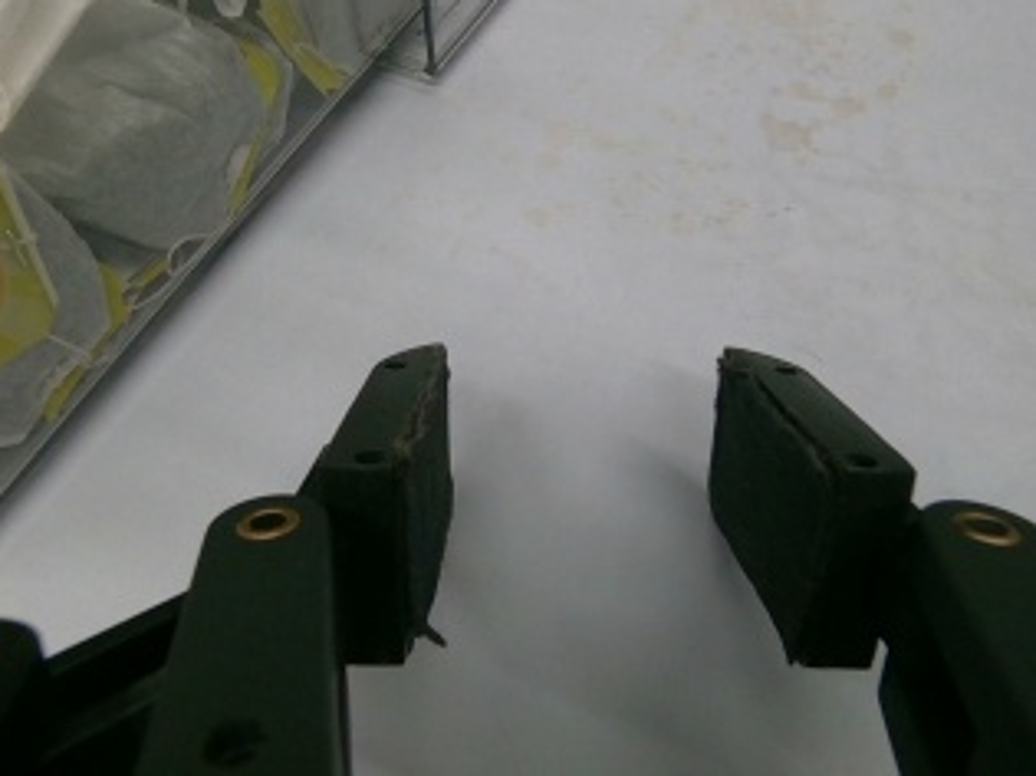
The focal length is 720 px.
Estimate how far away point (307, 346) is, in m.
0.13
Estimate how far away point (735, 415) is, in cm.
9.2
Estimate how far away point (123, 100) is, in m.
0.10
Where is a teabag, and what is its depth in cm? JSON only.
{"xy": [126, 139], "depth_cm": 10.4}
